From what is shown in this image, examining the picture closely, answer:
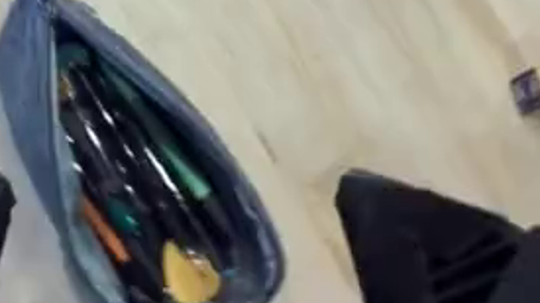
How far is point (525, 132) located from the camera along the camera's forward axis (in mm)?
566

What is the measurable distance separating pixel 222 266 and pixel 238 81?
0.452 ft

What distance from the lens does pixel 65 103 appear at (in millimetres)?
420

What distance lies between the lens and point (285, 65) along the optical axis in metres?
0.517

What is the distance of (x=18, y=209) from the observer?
428mm

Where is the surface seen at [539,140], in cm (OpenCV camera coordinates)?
(19.8, -0.8, 56.8)

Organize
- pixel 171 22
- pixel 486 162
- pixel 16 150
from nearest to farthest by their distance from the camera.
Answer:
1. pixel 16 150
2. pixel 171 22
3. pixel 486 162

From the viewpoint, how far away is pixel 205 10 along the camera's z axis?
507mm

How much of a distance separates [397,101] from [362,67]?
0.115ft

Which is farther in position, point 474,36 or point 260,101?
point 474,36

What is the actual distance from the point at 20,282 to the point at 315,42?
0.870 ft

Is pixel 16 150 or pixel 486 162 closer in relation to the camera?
pixel 16 150

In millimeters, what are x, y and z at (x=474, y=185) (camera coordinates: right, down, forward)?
(144, 24, 539)

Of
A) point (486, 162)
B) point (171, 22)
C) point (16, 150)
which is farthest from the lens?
point (486, 162)

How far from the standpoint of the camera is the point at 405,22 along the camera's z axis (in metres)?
0.560

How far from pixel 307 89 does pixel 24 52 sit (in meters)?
0.206

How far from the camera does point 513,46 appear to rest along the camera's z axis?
586 mm

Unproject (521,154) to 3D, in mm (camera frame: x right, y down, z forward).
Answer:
(182, 2, 559)

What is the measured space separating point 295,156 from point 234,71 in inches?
2.84

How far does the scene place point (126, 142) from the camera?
0.426m

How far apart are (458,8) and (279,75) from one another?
16.3cm

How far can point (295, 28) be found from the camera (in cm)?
52.7
